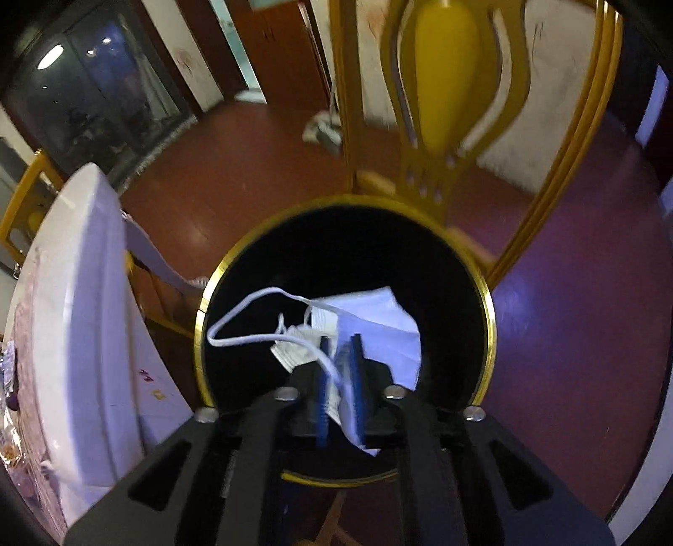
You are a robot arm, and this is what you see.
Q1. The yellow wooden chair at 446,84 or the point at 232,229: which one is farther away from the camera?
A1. point at 232,229

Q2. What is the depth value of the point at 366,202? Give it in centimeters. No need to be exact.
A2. 23

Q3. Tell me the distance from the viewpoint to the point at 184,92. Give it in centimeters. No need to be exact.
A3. 171

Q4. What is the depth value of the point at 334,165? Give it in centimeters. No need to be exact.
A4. 123

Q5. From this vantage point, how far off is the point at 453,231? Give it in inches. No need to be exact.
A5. 17

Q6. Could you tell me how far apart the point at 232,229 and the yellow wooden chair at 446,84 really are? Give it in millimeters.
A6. 1149

